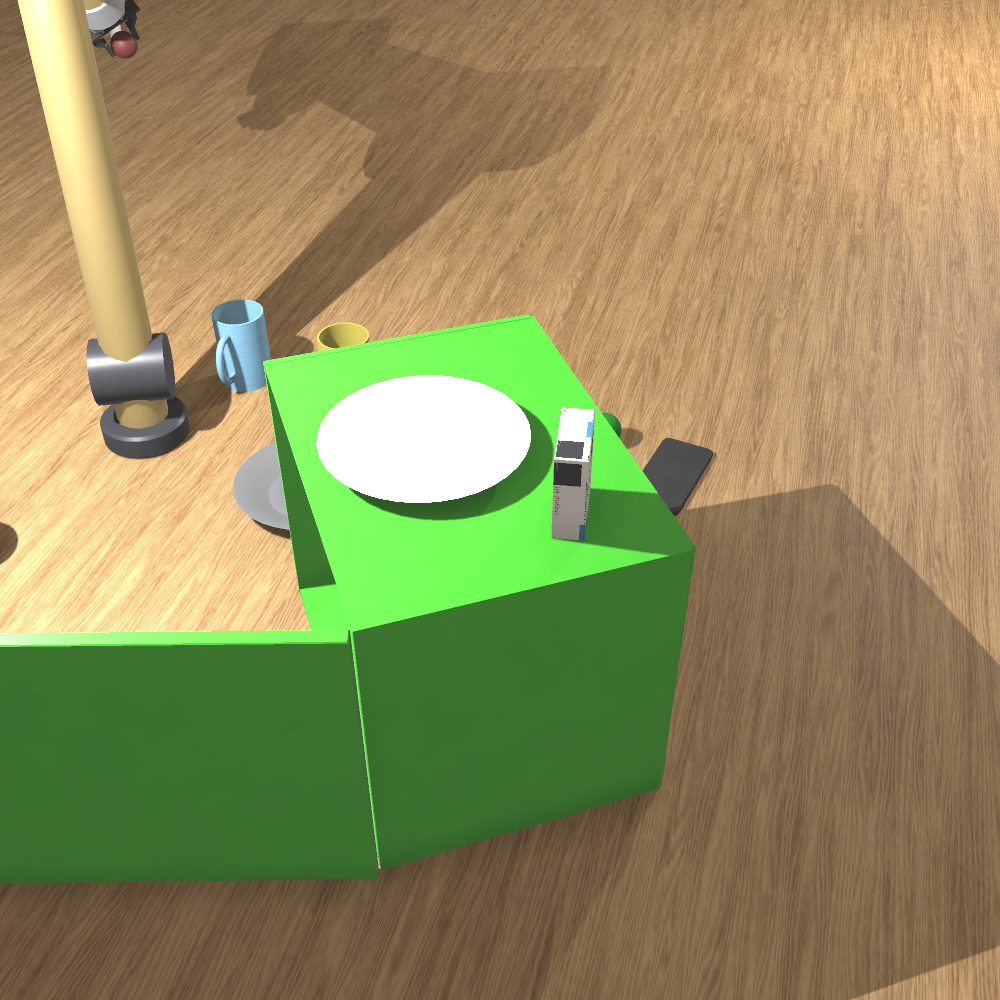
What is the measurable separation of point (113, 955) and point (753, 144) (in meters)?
1.965

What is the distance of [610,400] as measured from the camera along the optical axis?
1.657 m

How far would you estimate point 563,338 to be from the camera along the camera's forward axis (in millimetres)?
1787

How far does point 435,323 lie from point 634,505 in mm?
914

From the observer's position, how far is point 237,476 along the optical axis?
148.5 centimetres

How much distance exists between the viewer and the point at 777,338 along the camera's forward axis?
5.859ft

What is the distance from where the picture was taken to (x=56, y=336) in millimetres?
1793

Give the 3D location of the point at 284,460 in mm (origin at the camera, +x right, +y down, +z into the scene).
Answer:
(-230, -42, 1227)

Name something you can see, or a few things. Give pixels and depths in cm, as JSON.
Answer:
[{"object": "phone", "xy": [676, 471], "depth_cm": 151.6}, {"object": "mug", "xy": [241, 344], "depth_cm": 162.5}]

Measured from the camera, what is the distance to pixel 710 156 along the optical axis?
7.607 feet

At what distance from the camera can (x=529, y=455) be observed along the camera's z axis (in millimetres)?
1034

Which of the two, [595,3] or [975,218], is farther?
[595,3]

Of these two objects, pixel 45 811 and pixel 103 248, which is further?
pixel 103 248

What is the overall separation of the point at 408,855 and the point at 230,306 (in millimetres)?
902

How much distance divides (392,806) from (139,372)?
740 millimetres

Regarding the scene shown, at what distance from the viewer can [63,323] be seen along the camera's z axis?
182.3cm

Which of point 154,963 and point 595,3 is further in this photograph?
point 595,3

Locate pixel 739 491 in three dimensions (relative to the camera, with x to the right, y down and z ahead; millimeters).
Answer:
(312, -11, 1497)
